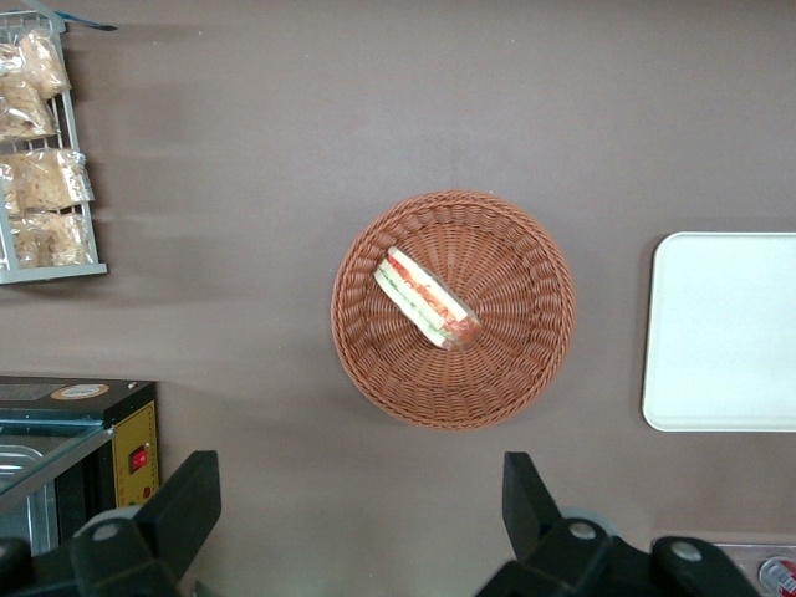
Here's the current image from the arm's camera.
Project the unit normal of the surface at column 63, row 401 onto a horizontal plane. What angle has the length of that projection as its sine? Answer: 87°
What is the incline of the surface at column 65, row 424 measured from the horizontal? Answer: 21°
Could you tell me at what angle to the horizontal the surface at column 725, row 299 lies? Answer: 0°
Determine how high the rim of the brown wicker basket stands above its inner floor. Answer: 4.5 cm
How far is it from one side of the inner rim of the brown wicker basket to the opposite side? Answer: 27.6 cm
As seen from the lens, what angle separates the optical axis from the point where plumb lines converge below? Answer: 7°
